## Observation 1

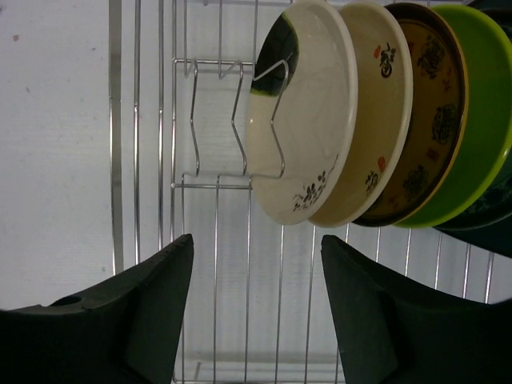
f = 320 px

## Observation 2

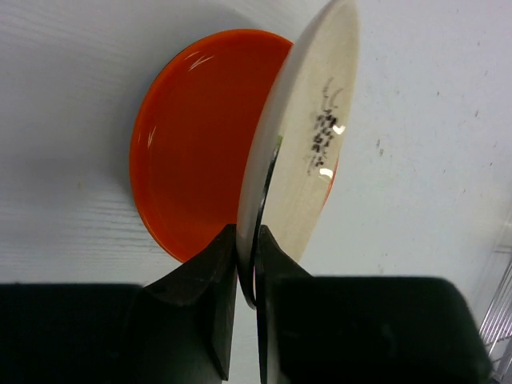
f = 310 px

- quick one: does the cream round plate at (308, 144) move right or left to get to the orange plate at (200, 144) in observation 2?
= left
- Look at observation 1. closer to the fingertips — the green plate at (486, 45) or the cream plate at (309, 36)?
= cream plate
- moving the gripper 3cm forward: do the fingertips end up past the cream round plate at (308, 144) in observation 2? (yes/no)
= no
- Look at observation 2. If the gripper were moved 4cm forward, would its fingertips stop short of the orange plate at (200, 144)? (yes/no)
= yes
